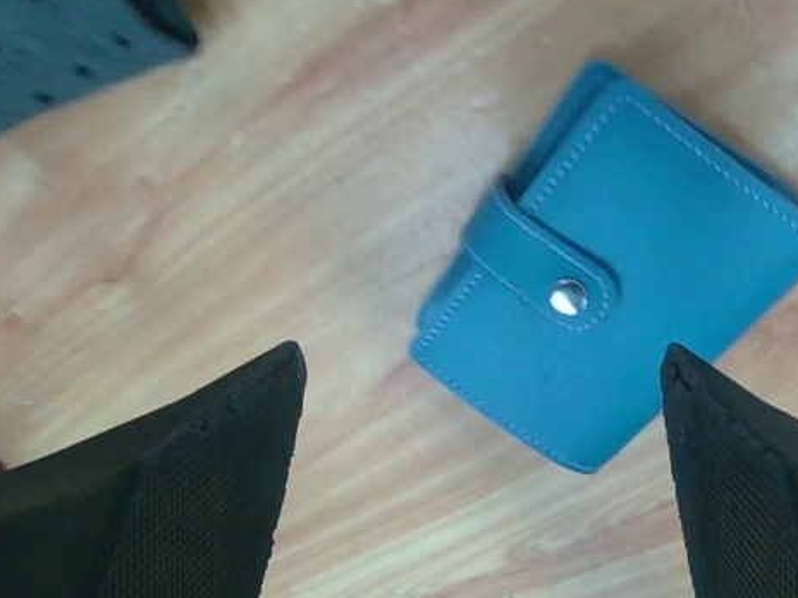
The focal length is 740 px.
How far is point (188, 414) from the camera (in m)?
0.103
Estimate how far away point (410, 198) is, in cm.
22.2
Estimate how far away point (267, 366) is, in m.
0.129
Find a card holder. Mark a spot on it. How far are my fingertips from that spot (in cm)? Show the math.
Where the fingertips would meet: at (479, 361), depth ≈ 14.9 cm
Card holder: at (640, 241), depth ≈ 18.5 cm
Ahead = object depth - fingertip depth = 18.5 - 14.9 = 3.6 cm
Right of the fingertips ≈ 3.9 cm
Down from the fingertips ≈ -2.5 cm
Total distance = √(ahead² + right² + down²) = √(3.6² + 3.9² + (-2.5)²) = 5.9 cm
